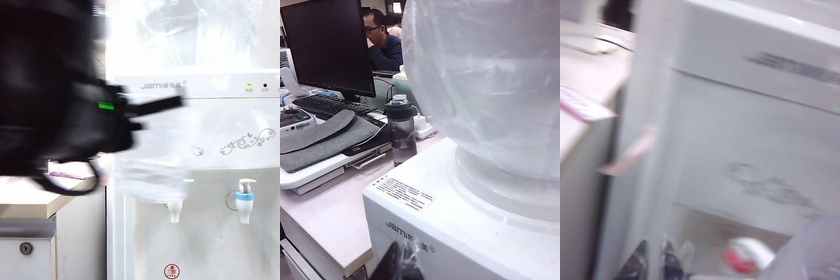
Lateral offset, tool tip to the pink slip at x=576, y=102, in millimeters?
left 169 mm
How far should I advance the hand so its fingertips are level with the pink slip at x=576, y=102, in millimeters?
357 mm
